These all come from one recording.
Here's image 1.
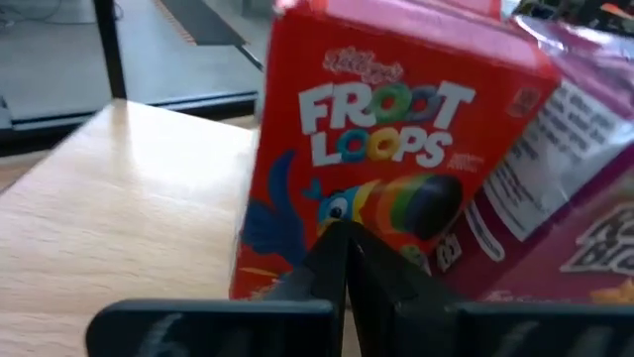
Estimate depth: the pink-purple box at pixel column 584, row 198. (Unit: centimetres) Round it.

around 8 cm

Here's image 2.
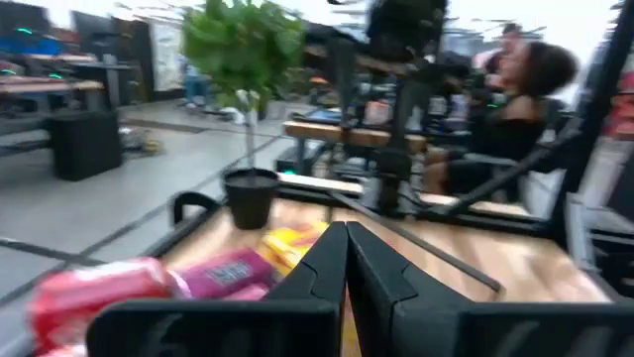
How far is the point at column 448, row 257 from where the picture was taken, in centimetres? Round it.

around 62 cm

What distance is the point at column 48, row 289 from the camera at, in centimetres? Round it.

around 22 cm

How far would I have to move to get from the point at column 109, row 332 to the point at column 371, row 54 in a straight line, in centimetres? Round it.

around 37 cm

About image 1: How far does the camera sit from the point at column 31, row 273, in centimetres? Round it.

around 13 cm

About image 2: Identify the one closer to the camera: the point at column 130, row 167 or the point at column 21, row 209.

the point at column 21, row 209

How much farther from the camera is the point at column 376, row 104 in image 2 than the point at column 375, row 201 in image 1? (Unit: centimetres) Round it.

180 cm

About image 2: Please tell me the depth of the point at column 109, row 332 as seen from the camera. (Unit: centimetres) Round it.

around 4 cm

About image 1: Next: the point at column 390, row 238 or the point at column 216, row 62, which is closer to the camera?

the point at column 390, row 238

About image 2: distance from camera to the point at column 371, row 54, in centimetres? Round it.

around 36 cm

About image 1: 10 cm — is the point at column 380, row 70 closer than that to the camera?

yes

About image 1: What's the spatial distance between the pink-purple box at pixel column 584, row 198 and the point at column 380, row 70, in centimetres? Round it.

around 6 cm

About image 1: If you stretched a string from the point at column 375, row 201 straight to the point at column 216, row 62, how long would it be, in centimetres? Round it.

around 246 cm

